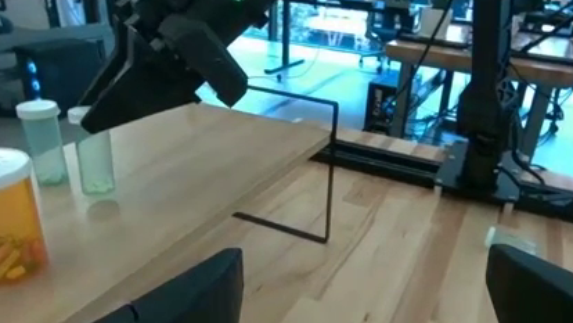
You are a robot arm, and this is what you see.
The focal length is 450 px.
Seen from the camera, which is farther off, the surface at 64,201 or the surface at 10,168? the surface at 64,201
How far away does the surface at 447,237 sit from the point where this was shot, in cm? About 57.8 centimeters from the camera.
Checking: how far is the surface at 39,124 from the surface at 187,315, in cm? My estimate is 32.6 centimeters.
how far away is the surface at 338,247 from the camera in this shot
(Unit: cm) The camera is 55.4 centimeters from the surface at 338,247.
